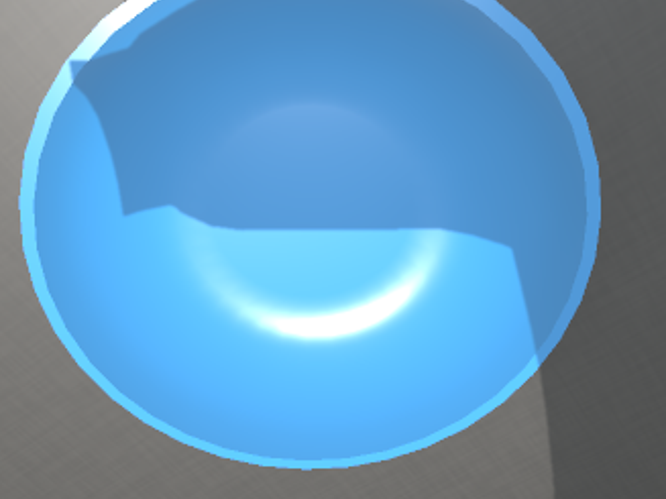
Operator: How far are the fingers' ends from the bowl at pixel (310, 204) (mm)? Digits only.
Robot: 110
